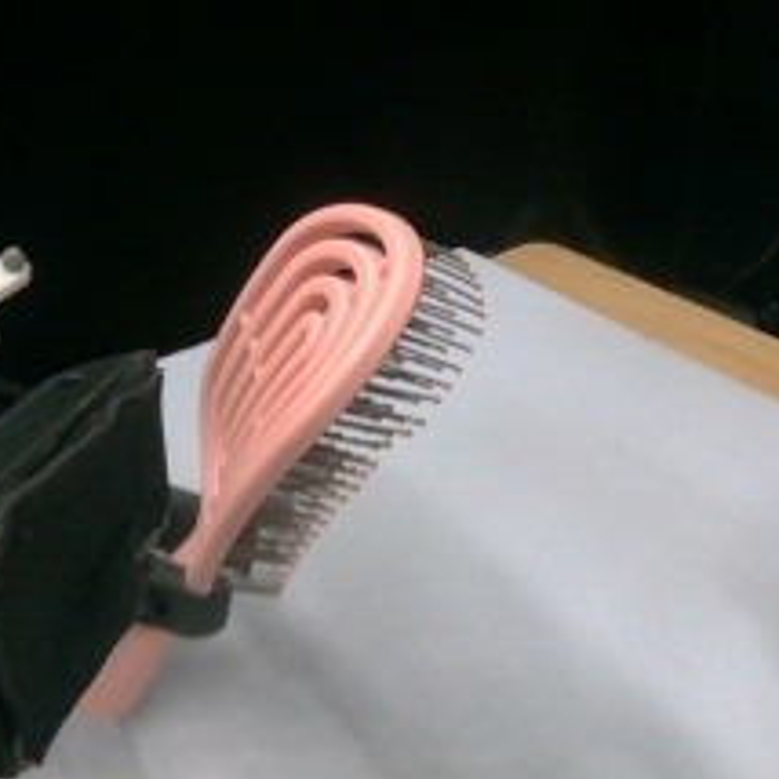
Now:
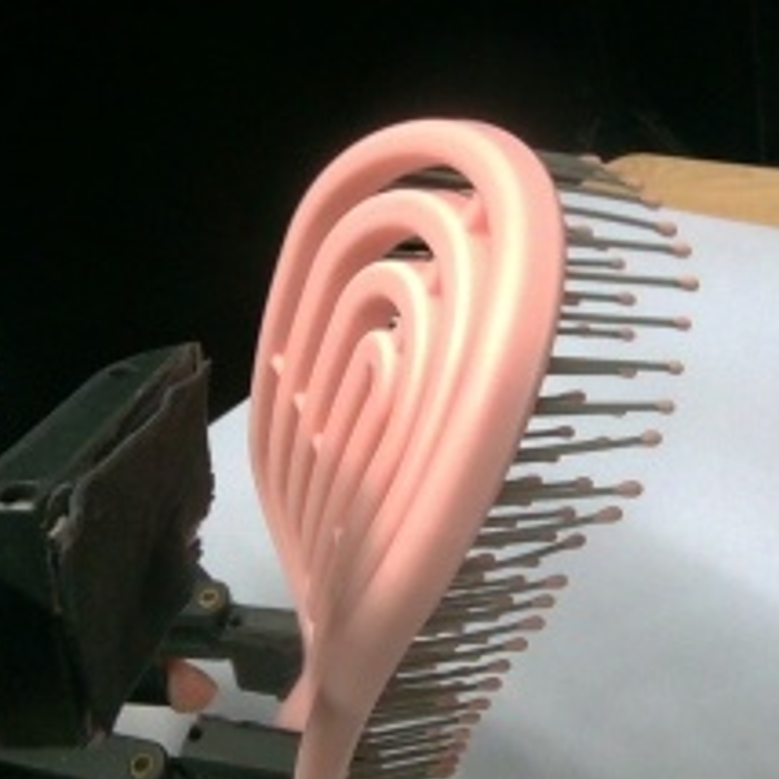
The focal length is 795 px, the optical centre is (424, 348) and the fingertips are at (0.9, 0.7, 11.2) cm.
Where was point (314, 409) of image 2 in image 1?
[262, 351]
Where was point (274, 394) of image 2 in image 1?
[236, 337]
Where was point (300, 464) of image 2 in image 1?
[241, 383]
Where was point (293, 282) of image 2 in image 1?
[269, 274]
